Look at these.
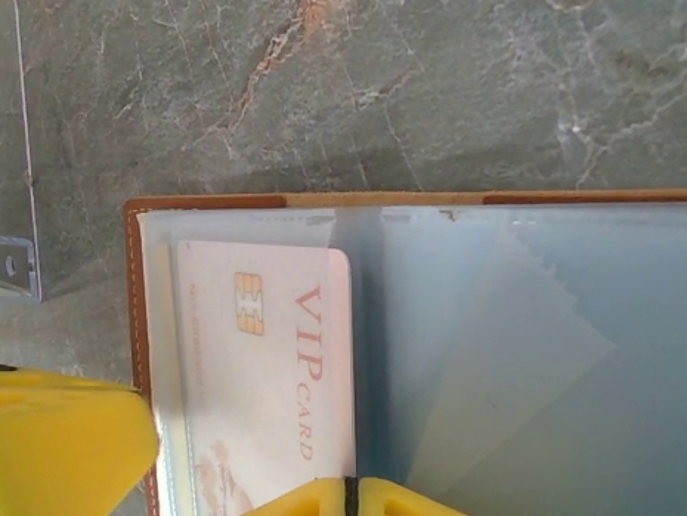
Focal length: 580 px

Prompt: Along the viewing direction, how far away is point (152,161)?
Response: The camera is 14.8 centimetres from point (152,161).

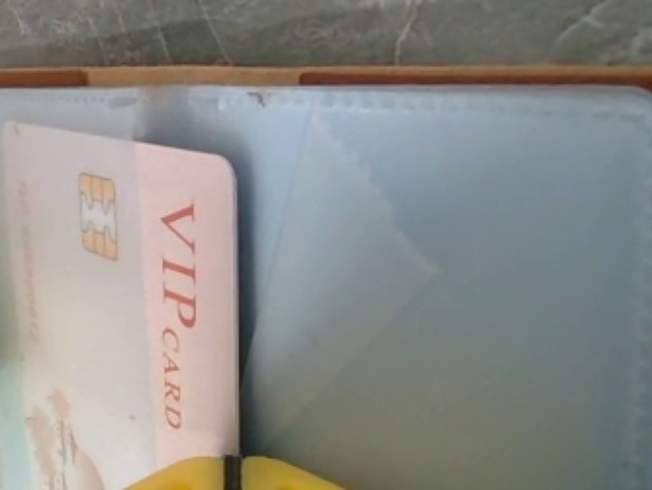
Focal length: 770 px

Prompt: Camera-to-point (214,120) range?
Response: Close to 8.8 centimetres.

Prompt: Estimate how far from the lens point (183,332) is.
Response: Estimated at 9.6 centimetres.

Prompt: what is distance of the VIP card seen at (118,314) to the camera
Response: 10.4 centimetres from the camera.

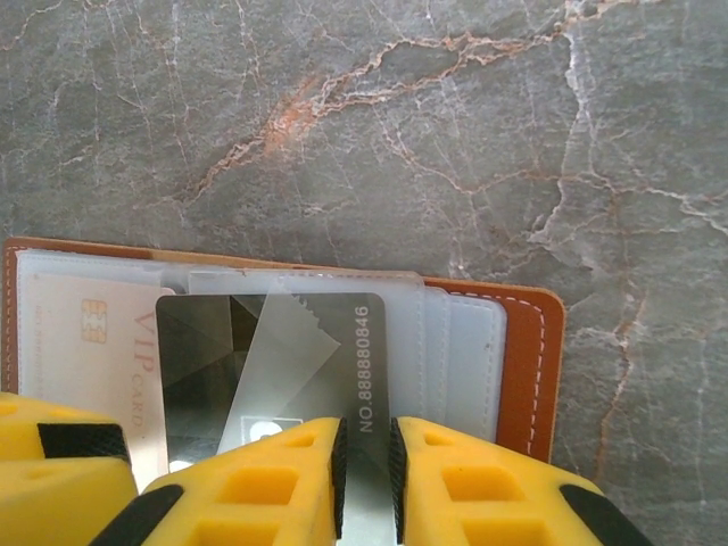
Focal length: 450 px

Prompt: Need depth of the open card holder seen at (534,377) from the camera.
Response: It's about 8.6 centimetres away.

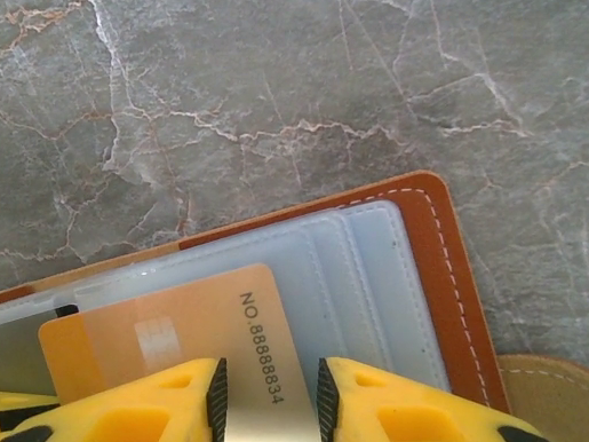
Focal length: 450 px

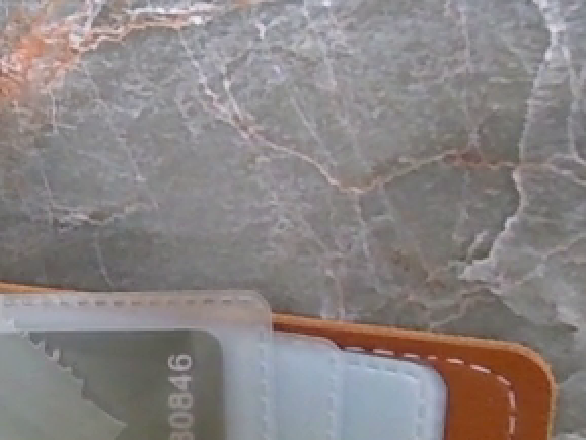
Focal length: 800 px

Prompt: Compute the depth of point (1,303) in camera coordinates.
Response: That's 9.4 centimetres.

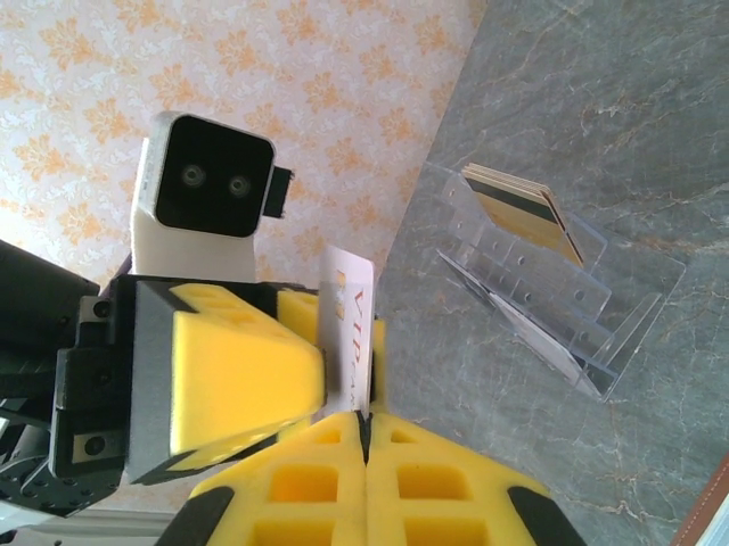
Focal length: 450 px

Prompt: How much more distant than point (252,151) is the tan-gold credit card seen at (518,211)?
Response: My estimate is 9.1 centimetres.

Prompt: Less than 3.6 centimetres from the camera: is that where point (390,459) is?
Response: No

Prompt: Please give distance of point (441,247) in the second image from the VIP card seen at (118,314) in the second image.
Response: About 5.0 centimetres, straight-line.

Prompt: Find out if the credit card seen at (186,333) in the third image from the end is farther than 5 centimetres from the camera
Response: Yes

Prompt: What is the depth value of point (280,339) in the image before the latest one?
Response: I'd say 9.1 centimetres.

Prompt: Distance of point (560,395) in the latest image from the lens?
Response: It's roughly 32.2 centimetres from the lens.

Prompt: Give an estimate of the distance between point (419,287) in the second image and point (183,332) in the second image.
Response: It comes to 3.3 centimetres.

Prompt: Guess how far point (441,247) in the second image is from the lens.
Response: I'd say 7.5 centimetres.

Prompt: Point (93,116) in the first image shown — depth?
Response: Its depth is about 16.5 centimetres.

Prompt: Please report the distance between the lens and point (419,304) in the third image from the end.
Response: It's roughly 9.0 centimetres from the lens.

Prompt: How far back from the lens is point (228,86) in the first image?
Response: The depth is 12.5 centimetres.

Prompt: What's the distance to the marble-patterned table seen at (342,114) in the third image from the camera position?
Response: Roughly 10.0 centimetres.

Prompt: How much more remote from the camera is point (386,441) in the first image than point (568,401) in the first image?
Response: It's 2.0 centimetres deeper.

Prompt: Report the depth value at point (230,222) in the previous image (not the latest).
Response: Looks like 9.6 centimetres.

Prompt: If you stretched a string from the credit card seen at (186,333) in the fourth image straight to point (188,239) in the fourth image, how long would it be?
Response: approx 2.1 centimetres

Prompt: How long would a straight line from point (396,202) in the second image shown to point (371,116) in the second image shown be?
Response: It comes to 0.9 centimetres.

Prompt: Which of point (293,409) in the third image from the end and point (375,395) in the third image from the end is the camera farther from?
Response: Looks like point (293,409) in the third image from the end.

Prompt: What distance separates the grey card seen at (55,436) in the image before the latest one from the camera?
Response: The depth is 8.9 centimetres.

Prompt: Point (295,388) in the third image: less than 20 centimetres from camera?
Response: Yes

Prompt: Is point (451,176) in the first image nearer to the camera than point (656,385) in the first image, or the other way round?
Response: Point (656,385) in the first image is closer to the camera.

